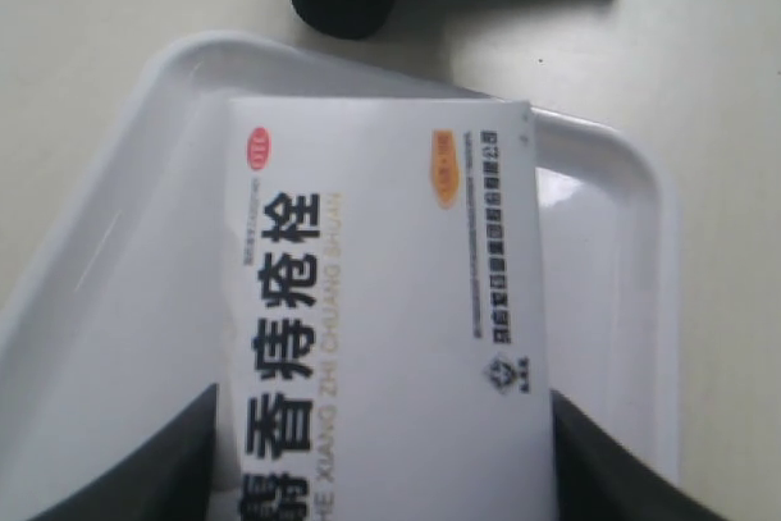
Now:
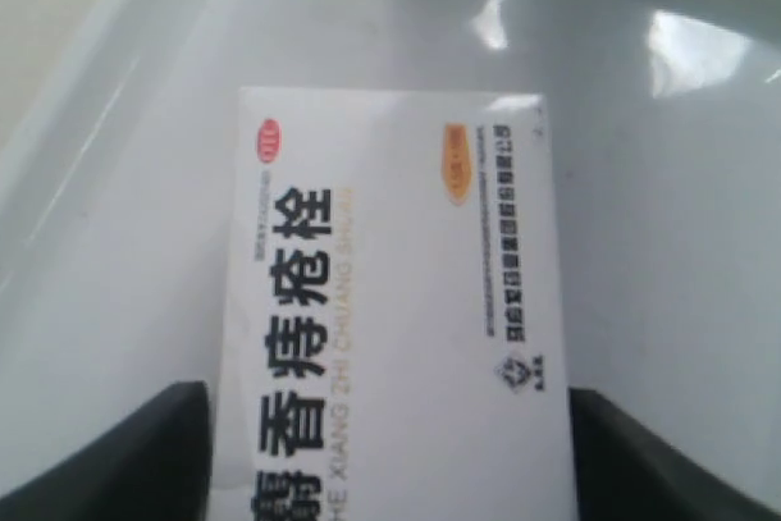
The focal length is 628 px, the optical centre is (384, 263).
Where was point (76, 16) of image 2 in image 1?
[63, 189]
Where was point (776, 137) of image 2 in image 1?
[581, 241]
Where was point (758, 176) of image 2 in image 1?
[571, 269]
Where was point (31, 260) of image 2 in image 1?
[38, 377]
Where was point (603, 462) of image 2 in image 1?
on the gripper
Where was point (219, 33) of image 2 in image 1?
[177, 195]
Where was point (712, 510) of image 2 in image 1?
on the gripper
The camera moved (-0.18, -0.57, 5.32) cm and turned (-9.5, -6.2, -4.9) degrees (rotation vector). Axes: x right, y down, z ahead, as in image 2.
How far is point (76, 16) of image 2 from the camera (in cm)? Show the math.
Match in image 1: (63, 189)
Lens distortion: small
Without the rotation = (63, 189) rotated by (9.5, 6.2, 4.9) degrees = (146, 62)
Parallax in x = 146 - 76 = 70 px
Pixels from centre = 146 - 384 = -238 px
Depth = (focal length × move right - pixels from centre × move ahead) / parallax = (628 × (-0.18) - (-238) × 5.32) / 70 = (-113.04 - (-1266.16)) / 70 = 1153.12 / 70 = 16.5 cm
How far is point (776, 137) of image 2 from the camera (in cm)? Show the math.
Match in image 1: (581, 241)
Lens distortion: small
Without the rotation = (581, 241) rotated by (9.5, 6.2, 4.9) degrees = (669, 153)
Parallax in x = 669 - 776 = -107 px
Pixels from centre = 669 - 384 = 285 px
Depth = (focal length × move right - pixels from centre × move ahead) / parallax = (628 × (-0.18) - 285 × 5.32) / (-107) = (-113.04 - 1516.2) / (-107) = -1629.24 / (-107) = 15.2 cm
